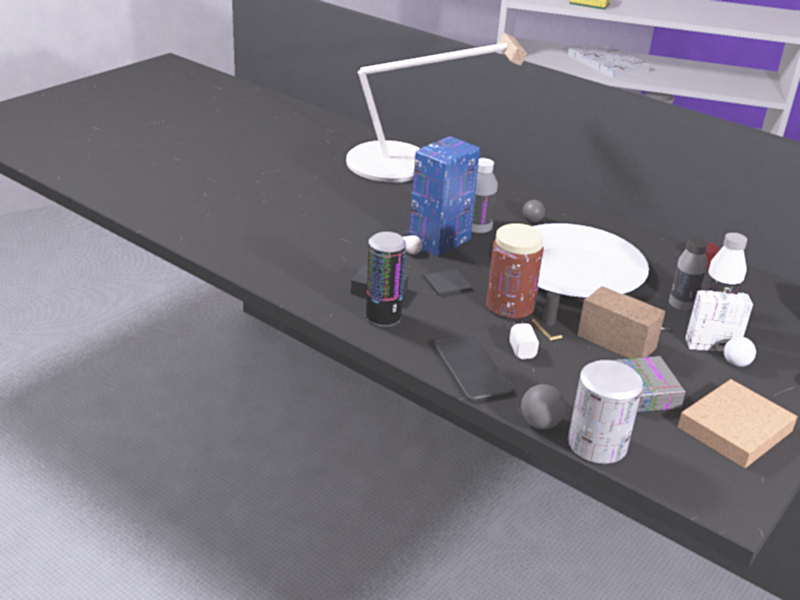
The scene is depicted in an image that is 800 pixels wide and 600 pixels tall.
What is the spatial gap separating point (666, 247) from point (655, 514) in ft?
2.111

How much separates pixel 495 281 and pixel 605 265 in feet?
0.857

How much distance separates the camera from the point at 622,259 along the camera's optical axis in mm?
1622

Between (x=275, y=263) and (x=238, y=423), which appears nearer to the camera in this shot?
(x=275, y=263)

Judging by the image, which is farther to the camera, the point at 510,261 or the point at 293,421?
the point at 293,421

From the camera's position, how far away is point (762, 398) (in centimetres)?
129.7

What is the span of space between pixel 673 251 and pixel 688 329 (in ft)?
0.887

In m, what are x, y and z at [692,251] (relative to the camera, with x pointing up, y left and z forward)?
(0.073, -0.441, 1.473)

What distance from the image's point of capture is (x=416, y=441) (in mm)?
2539

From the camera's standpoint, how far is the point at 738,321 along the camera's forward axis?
4.598 ft

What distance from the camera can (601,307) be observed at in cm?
139.5

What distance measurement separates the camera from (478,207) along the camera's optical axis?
1668 millimetres

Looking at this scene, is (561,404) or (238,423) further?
(238,423)

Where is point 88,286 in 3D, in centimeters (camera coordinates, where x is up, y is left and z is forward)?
(4.2, 98.0, 307.1)

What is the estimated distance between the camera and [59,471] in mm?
2373

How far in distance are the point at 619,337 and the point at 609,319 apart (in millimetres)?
30

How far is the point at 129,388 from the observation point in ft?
8.713
